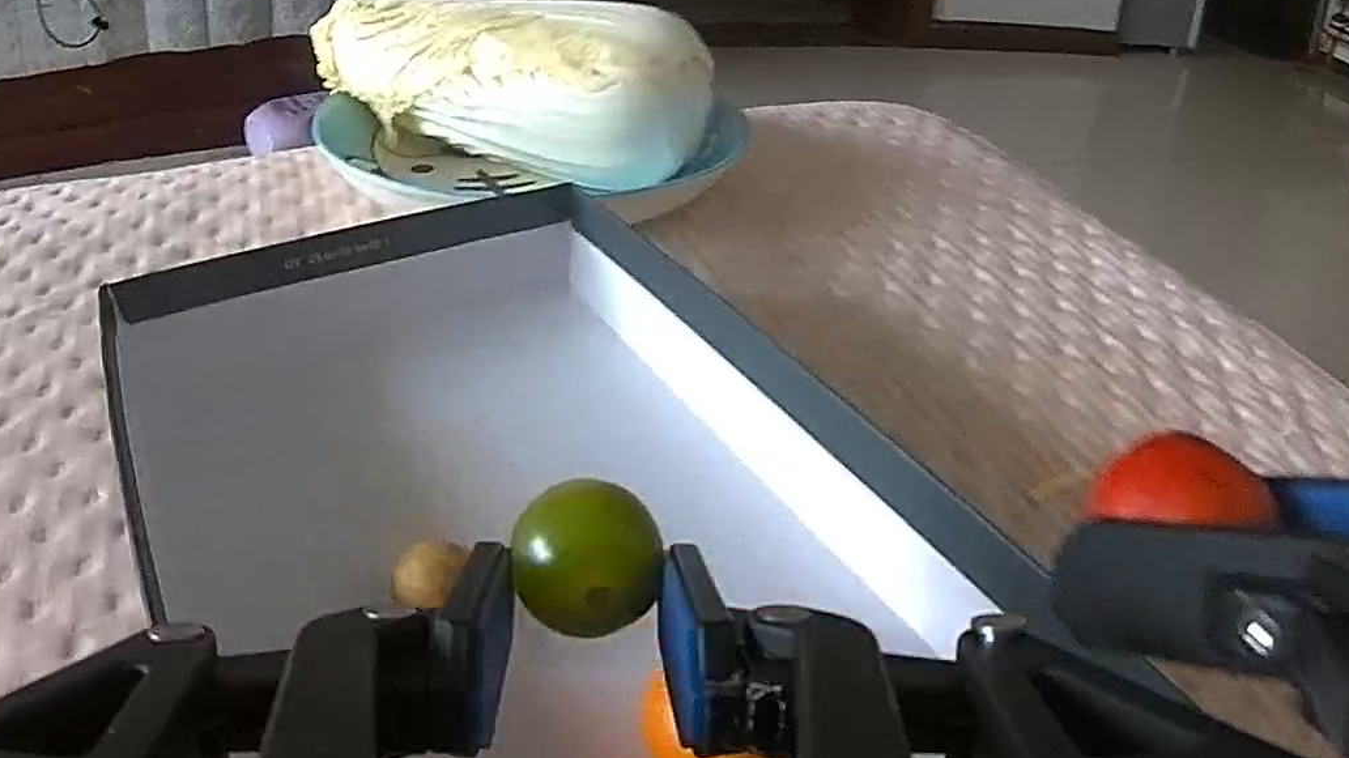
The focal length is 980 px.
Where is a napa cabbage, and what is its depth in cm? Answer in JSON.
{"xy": [513, 84], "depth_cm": 41.3}
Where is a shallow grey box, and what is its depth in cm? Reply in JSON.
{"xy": [382, 267], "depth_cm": 33.0}
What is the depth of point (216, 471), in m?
0.27
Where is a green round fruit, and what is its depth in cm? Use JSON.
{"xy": [587, 574], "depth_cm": 14.6}
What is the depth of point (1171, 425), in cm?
31.2
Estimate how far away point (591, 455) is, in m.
0.29
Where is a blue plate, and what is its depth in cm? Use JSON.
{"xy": [656, 195], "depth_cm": 40.6}
